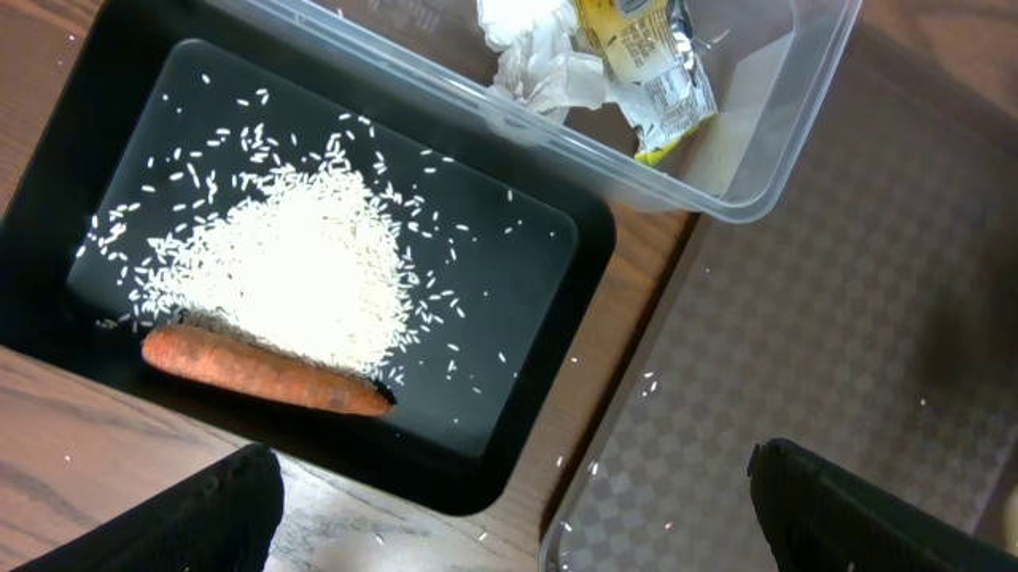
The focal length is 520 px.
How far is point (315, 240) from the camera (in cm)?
29.0
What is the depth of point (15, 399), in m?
0.28
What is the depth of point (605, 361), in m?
0.32
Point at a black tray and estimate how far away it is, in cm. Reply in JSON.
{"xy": [436, 453], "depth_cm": 30.4}
